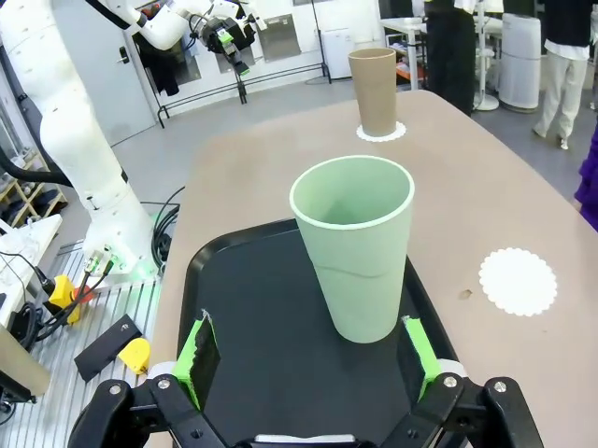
How far into the scene is pixel (167, 414), counting from the camera, in centimeters? Digits only.
Answer: 7.8
Pixel (371, 45) closer than 570 cm to the lens? Reply YES or NO.
Answer: YES
Say the depth of pixel (111, 397). Answer in centimeters. Digits only.
Answer: 8.1
distance camera pixel (154, 128)
Answer in centimeters. Digits only.
Answer: 370.4
How far from pixel (38, 371) is pixel (154, 128), in centimeters? Digits only.
Answer: 381.1
